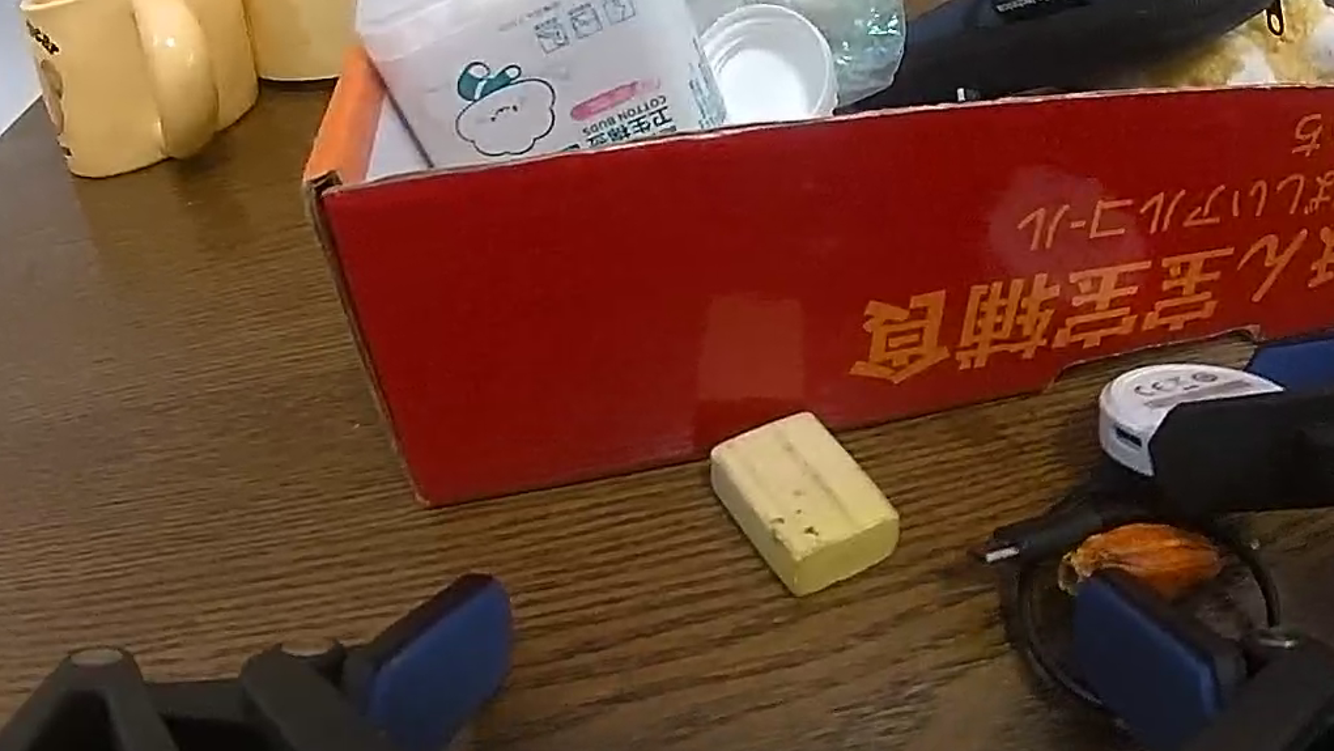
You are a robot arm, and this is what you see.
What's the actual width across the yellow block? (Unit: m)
Side to side, the width of the yellow block is about 0.023m.
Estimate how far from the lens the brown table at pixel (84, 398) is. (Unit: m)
In camera coordinates, the brown table has a depth of 0.211m.
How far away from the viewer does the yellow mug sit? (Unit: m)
The distance between the lens and the yellow mug is 0.291m.
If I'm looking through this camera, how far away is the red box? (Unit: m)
The distance between the lens and the red box is 0.175m.
